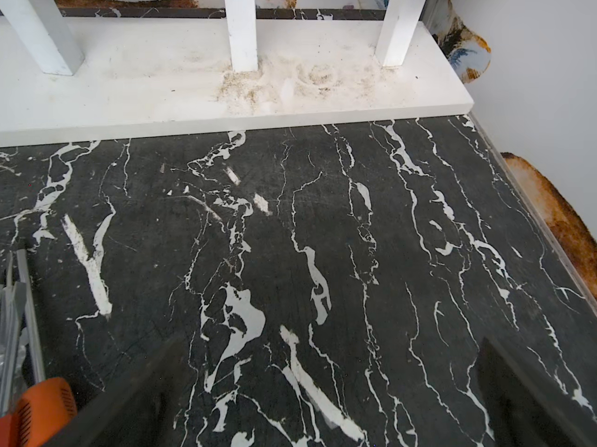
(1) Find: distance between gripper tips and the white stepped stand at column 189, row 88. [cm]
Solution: 26.5 cm.
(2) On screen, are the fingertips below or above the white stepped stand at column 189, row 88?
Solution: Below.
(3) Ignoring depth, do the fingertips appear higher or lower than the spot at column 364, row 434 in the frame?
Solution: Higher.
